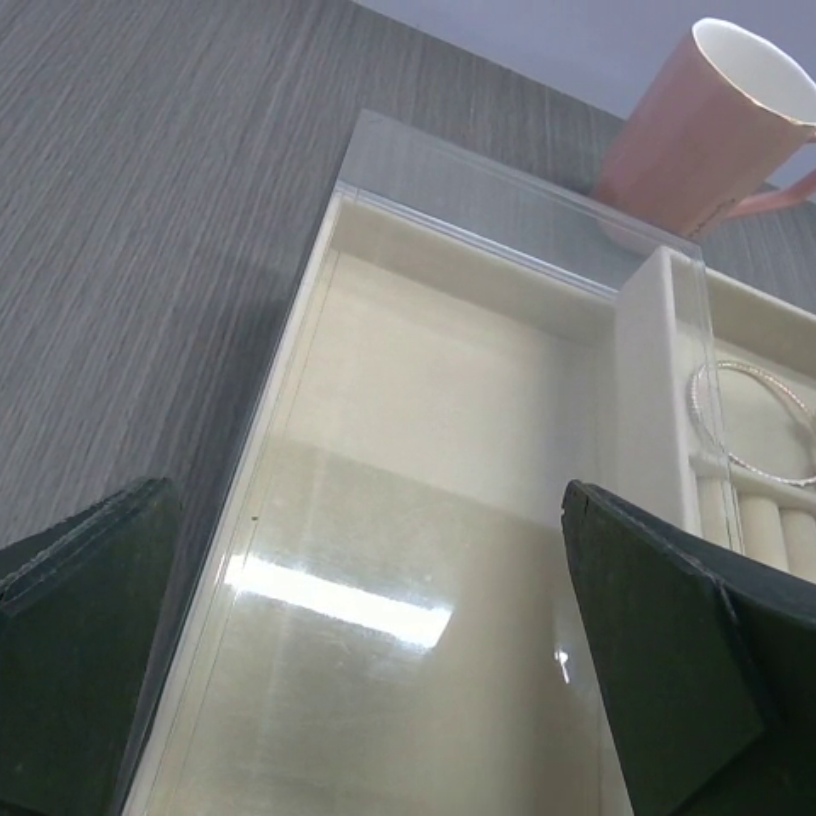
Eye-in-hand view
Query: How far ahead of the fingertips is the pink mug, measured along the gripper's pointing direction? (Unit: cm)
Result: 23.4 centimetres
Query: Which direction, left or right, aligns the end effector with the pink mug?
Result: right
